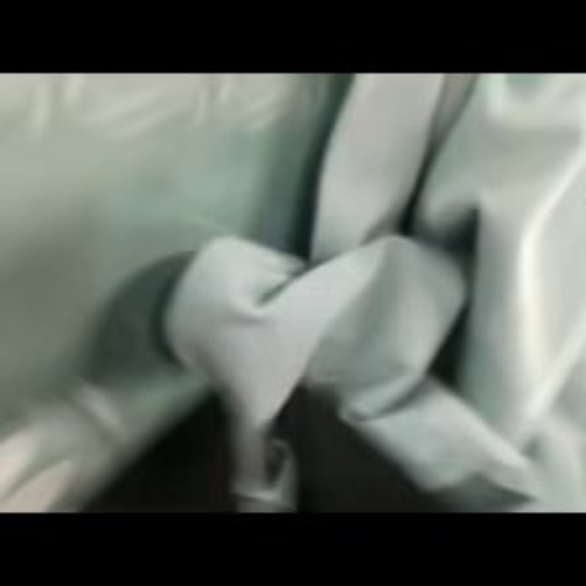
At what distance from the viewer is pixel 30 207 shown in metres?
0.109

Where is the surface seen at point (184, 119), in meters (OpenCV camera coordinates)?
(-0.018, -0.037, 0.127)

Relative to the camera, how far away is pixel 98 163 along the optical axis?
116 millimetres

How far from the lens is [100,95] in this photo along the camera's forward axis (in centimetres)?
10.9

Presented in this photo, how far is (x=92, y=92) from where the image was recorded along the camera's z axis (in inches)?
4.23

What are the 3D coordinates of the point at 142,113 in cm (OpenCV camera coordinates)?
(-2.4, -3.6, 11.8)

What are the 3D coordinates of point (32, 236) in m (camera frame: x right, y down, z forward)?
(-0.043, -0.012, 0.112)

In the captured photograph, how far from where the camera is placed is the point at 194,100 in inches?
4.97

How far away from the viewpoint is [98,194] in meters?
0.119

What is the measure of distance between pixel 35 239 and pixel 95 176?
0.016 meters

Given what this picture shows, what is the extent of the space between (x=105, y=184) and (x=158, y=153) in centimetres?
1.3

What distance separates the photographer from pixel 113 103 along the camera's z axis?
112mm

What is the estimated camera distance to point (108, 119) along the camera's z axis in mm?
113

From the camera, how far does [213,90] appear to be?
0.422 ft
